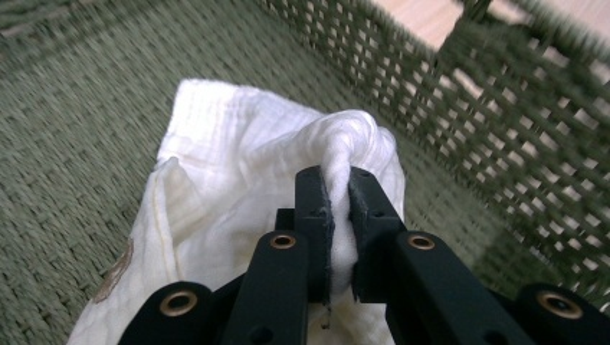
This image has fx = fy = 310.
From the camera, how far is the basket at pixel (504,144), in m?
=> 0.165 m
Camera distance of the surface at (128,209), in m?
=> 0.189 m
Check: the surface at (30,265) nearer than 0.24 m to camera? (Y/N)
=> Y
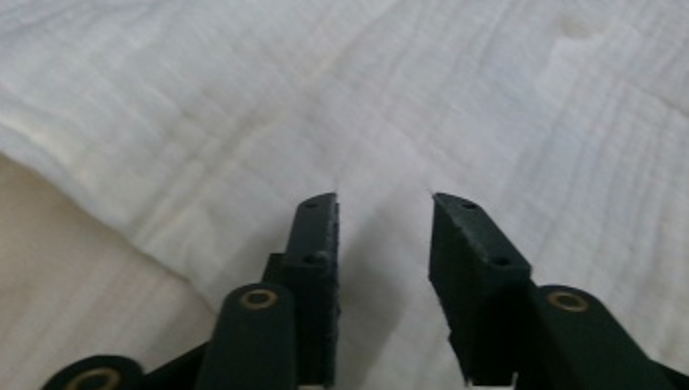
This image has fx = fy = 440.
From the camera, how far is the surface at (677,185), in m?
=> 0.150 m
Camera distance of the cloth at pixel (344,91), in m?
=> 0.149 m
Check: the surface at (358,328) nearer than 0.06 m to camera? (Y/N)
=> N
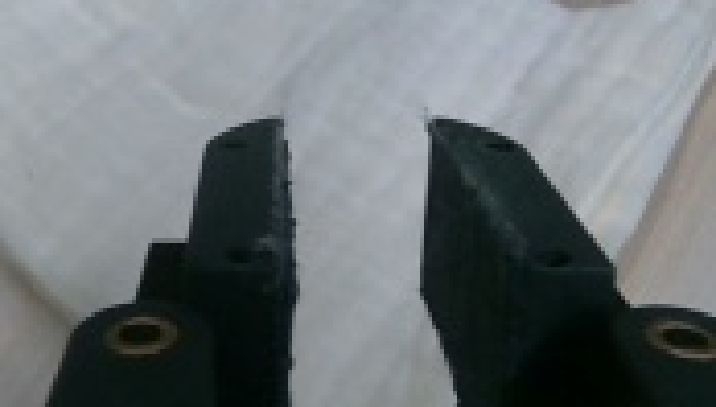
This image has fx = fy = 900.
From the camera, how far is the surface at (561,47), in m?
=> 0.202 m
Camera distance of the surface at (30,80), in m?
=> 0.183 m
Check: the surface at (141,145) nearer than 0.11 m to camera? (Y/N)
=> N
